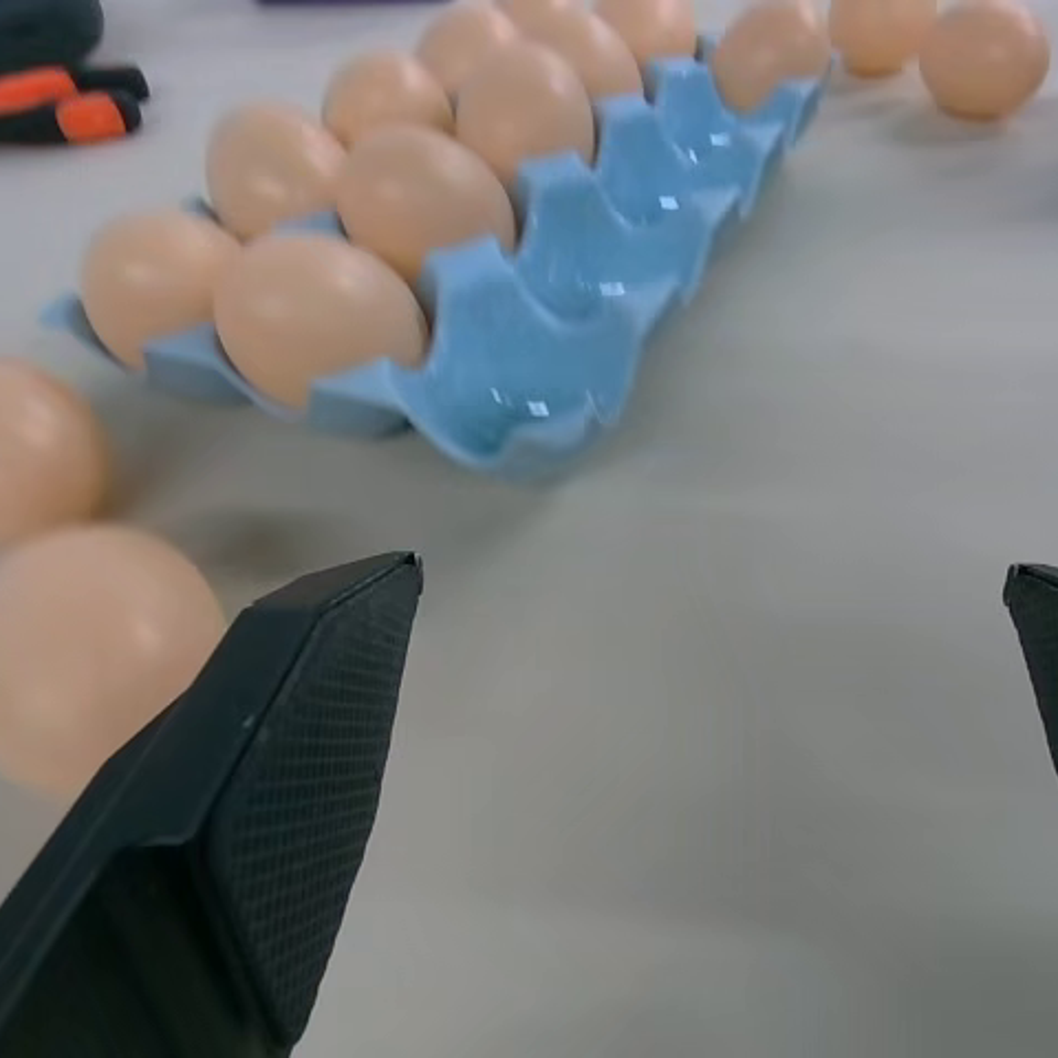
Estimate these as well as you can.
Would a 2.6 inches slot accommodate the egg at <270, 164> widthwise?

yes

